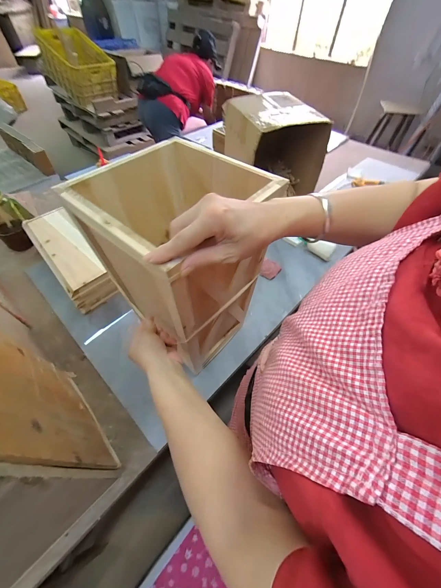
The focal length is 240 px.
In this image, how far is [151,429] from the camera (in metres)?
0.562

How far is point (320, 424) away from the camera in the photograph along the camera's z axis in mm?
143

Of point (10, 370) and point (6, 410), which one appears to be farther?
point (10, 370)

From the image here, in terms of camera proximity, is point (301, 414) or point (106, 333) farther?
point (106, 333)

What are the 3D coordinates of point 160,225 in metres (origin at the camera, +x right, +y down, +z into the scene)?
(-0.134, -0.153, 0.528)

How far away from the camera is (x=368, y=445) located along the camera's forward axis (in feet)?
0.394

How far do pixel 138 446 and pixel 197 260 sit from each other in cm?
51.1

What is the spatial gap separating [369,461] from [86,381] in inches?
27.61

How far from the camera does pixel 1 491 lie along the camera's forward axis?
0.247 m

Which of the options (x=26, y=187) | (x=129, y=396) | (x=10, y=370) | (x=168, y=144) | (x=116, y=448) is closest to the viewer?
(x=10, y=370)

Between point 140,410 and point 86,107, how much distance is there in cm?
262.5

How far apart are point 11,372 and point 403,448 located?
506 millimetres

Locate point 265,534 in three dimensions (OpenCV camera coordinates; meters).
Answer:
(0.038, 0.202, 0.199)

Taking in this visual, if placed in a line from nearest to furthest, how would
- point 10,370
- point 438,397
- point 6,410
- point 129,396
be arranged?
point 438,397, point 6,410, point 10,370, point 129,396

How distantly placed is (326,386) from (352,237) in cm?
24.0

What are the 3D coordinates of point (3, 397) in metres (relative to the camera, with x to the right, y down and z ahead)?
(-0.289, 0.138, 0.316)

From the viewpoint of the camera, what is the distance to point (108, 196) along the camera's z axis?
41.0 centimetres

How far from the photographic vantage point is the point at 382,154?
4.668 ft

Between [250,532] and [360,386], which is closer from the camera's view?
[360,386]

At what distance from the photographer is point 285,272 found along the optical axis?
2.725 feet

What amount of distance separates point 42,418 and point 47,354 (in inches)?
14.42

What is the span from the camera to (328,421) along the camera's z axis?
14.2 centimetres

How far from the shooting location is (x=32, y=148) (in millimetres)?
2046
